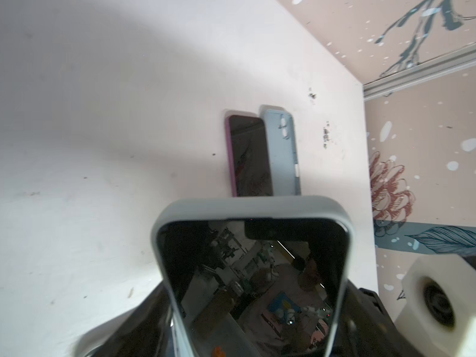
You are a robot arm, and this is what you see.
how far do the fingers have to go forward to get to the light blue phone case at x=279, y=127
around 28.2 centimeters
Operator check: the light blue phone case left or right of TCP?
right
